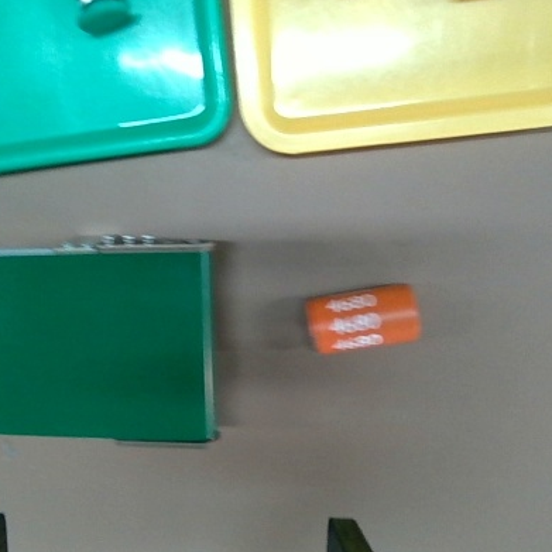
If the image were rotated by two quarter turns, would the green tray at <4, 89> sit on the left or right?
right

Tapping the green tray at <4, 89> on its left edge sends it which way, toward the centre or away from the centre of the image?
toward the centre

